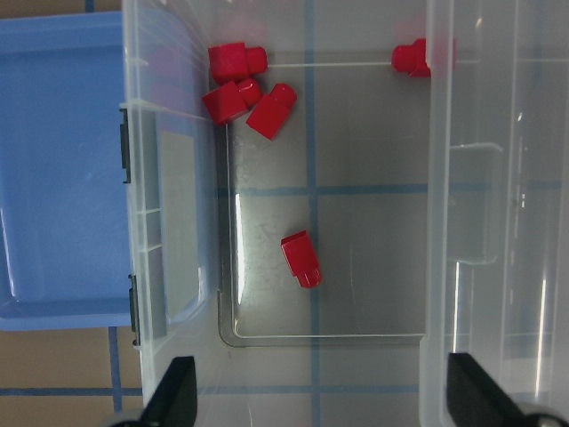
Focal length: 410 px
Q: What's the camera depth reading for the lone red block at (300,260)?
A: approx. 42.8 cm
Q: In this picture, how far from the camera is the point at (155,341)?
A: approx. 31.0 cm
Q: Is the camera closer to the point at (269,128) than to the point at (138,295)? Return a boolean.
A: false
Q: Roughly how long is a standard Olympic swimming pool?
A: A standard Olympic swimming pool is 50 metres long.
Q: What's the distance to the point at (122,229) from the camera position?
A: approx. 46.7 cm
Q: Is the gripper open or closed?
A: The gripper is open, with its two fingers wide apart.
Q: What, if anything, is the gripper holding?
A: Nothing
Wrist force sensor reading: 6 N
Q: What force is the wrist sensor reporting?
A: 6 N
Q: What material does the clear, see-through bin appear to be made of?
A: Transparent plastic
